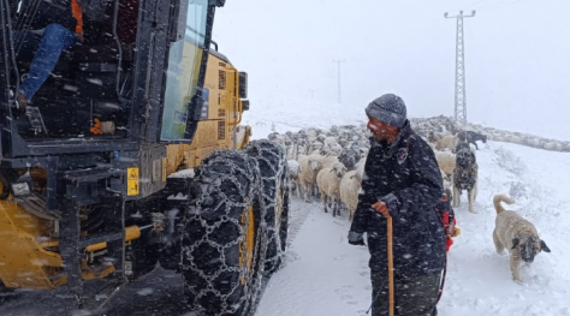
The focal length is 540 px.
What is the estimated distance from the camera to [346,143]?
63.3ft

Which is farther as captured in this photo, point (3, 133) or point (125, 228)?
point (125, 228)

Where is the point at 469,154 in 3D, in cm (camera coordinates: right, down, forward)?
(360, -7, 1049)

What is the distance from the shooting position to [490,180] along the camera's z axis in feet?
48.1

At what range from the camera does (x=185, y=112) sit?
15.0 feet

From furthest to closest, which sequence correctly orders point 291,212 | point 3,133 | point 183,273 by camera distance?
point 291,212
point 183,273
point 3,133

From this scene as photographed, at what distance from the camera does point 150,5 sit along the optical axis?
348 centimetres

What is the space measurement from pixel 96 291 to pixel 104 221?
1.48ft

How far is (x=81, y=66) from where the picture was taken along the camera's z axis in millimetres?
4092

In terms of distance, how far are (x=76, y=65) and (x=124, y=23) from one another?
0.52m

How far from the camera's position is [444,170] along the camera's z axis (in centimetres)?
1173

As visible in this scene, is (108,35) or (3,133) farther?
(108,35)

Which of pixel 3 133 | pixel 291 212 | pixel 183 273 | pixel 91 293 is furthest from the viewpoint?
pixel 291 212

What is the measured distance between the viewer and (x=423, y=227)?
11.4 feet

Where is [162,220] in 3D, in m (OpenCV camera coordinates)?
(-0.99, 0.51, 4.40)

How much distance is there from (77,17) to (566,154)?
3668cm

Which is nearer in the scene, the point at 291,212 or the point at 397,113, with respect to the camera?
the point at 397,113

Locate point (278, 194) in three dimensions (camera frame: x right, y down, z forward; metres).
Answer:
(-0.07, 0.41, 6.14)

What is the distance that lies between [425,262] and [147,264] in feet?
7.10

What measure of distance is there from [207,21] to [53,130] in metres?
1.62

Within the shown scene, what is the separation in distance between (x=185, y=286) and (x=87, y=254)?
0.88m

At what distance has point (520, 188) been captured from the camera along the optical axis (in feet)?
45.2

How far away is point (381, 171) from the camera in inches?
149
